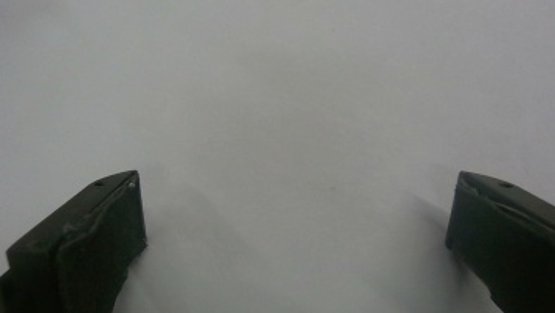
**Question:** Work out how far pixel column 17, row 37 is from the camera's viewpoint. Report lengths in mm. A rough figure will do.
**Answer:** Looks like 151 millimeters.

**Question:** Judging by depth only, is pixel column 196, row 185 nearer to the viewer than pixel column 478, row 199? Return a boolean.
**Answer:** false

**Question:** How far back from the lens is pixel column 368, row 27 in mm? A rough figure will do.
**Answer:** 159 millimeters, roughly.

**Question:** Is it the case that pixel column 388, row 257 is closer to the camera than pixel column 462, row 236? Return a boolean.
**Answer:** false

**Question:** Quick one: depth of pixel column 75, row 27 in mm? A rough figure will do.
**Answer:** 155 millimeters from the camera.

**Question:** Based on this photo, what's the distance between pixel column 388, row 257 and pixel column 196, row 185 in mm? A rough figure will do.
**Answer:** Straight line: 73 millimeters.

